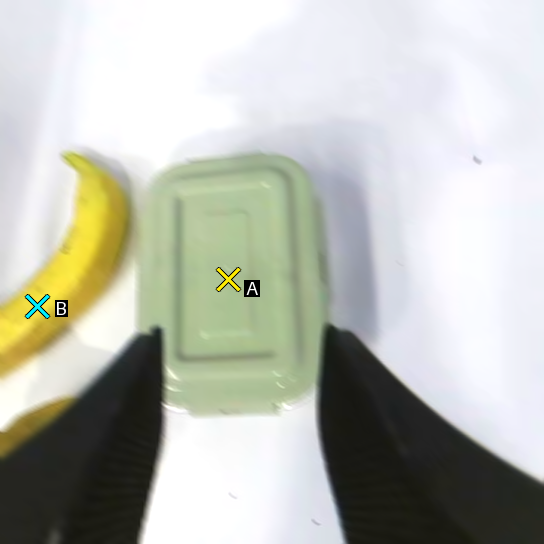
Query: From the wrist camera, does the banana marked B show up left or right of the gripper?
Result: left
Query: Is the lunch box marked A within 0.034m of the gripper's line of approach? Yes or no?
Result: No.
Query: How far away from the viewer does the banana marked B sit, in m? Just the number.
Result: 0.346
